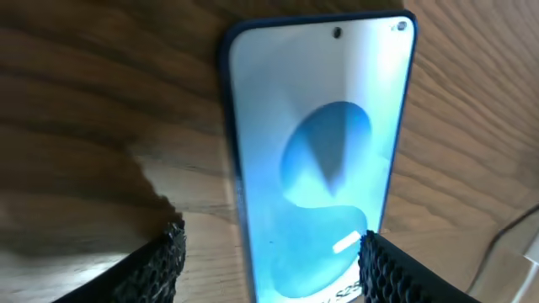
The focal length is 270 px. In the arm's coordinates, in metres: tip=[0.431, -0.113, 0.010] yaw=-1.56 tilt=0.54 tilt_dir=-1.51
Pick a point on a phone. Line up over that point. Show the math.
Phone: pixel (315, 70)
Where the gripper would land: (255, 231)
Offset right in the image ≈ 0.021 m
Offset up in the image ≈ 0.059 m
Image right, in the arm's axes = (cos(yaw), sin(yaw)) = (cos(-1.56), sin(-1.56)) = (0.011, -1.000)
Image up, in the arm's axes = (-sin(yaw), cos(yaw)) = (1.000, 0.011)
Move = offset right · image right + offset up · image up = 0.021 · (0.011, -1.000) + 0.059 · (1.000, 0.011) = (0.059, -0.020) m
Target = tip + move = (0.431, -0.113) + (0.059, -0.020) = (0.490, -0.133) m
Length of the move = √(0.059² + (-0.020)²) = 0.062 m
Lined up to begin with (within 0.02 m)? 0.062 ≥ 0.02, so no
